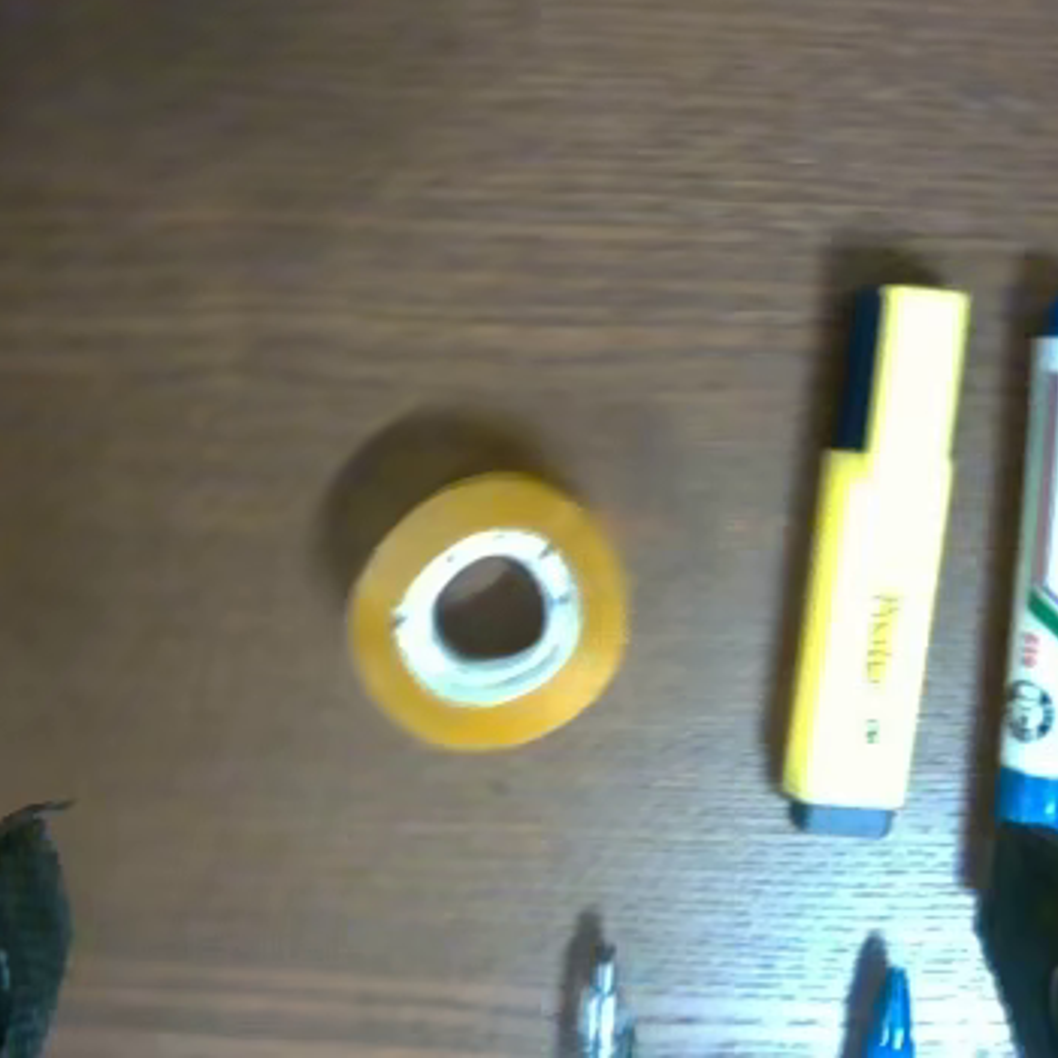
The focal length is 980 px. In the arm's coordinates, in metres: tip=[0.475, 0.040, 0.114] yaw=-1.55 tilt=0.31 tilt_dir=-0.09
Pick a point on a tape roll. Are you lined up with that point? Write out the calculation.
Tape roll: at (476, 705)
Spot straight below the gripper: (516, 600)
Error right in the picture ≈ -0.008 m
Error up in the picture ≈ -0.019 m
Picture right, in the arm's axes = (cos(yaw), sin(yaw)) = (cos(-1.55), sin(-1.55)) = (0.021, -1.000)
Picture up, in the arm's axes = (-sin(yaw), cos(yaw)) = (1.000, 0.021)
Move = error right × picture right + error up × picture up = -0.008 × (0.021, -1.000) + (-0.019) × (1.000, 0.021) = (-0.019, 0.008) m
New position = tip + move = (0.475, 0.040) + (-0.019, 0.008) = (0.456, 0.048) m
Length of the move = √((-0.019)² + 0.008²) = 0.021 m
Lined up (within 0.02 m)? 0.021 ≥ 0.02, so no
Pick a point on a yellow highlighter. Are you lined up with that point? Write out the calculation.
Yellow highlighter: at (887, 464)
Spot straight below the gripper: (516, 600)
Error right in the picture ≈ 0.076 m
Error up in the picture ≈ 0.031 m
Picture right, in the arm's axes = (cos(yaw), sin(yaw)) = (cos(-1.55), sin(-1.55)) = (0.021, -1.000)
Picture up, in the arm's axes = (-sin(yaw), cos(yaw)) = (1.000, 0.021)
Move = error right × picture right + error up × picture up = 0.076 × (0.021, -1.000) + 0.031 × (1.000, 0.021) = (0.033, -0.075) m
New position = tip + move = (0.475, 0.040) + (0.033, -0.075) = (0.508, -0.035) m
Length of the move = √(0.033² + (-0.075)²) = 0.082 m
Lined up (within 0.02 m)? 0.082 ≥ 0.02, so no
